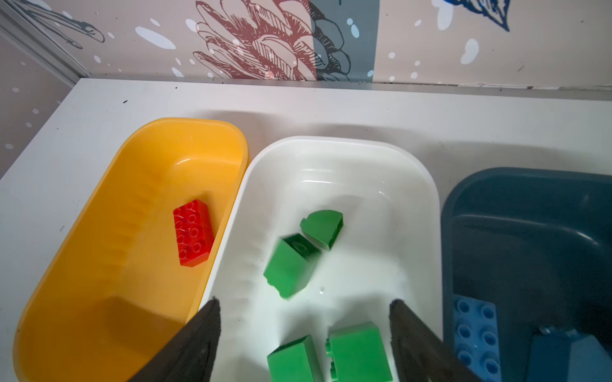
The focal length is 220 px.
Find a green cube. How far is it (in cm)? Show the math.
Position in the image: (353, 345)
Opposite edges: (331, 361), (385, 350)
Size in pixels = sqrt((385 - 331)^2 + (361 - 350)^2) = 55 px
True size ≈ 4.0 cm
Depth = focal length * true size / size in pixels = 220 * 4.0 / 55 = 16.0 cm
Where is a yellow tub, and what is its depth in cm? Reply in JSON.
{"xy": [115, 296], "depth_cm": 24.3}
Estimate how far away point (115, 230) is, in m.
0.244
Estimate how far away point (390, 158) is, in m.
0.188
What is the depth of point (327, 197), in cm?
24.0
